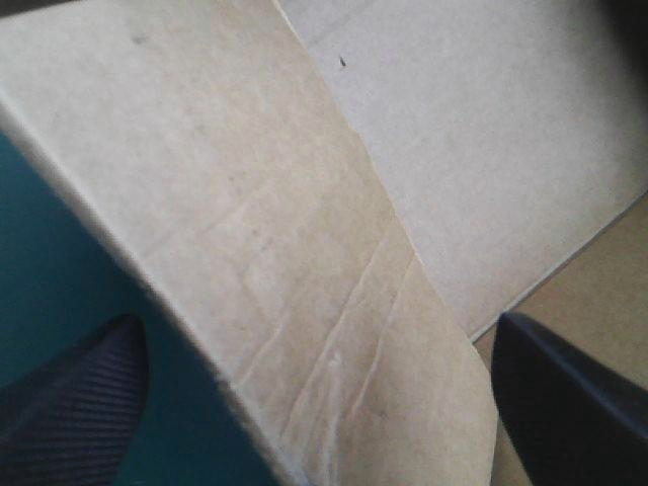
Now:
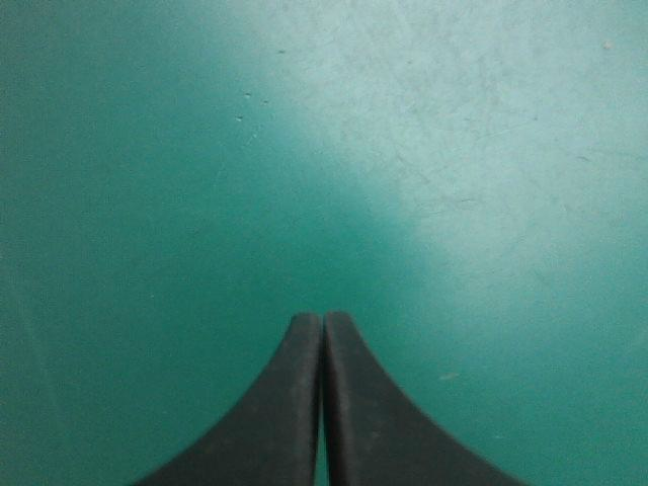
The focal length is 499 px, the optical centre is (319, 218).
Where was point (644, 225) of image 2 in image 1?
out of view
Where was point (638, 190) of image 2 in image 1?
out of view
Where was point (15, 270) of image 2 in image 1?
out of view
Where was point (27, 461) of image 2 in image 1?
out of view
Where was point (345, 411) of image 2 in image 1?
on the gripper
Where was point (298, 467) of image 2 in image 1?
on the gripper
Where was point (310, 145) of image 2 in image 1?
out of view
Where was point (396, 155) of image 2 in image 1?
out of view
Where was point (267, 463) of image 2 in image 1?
on the gripper
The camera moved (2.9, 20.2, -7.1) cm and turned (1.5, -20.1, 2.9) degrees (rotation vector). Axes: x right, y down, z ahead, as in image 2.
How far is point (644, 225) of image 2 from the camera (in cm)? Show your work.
Same point in image 1: out of view, so can't triangulate
Estimated depth ≈ 24.6 cm
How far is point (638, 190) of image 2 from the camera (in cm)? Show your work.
Same point in image 1: out of view, so can't triangulate
Estimated depth ≈ 24.6 cm
